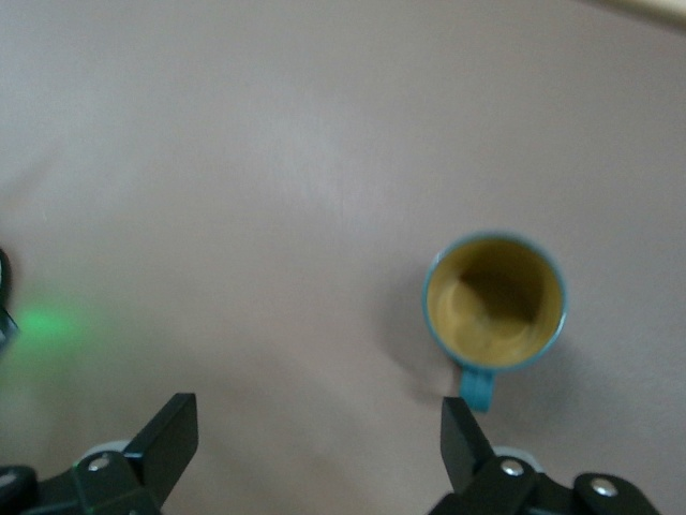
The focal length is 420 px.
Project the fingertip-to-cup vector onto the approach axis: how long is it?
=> 6.5 inches.
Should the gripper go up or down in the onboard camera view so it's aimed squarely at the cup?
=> Up.
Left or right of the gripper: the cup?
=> Right.
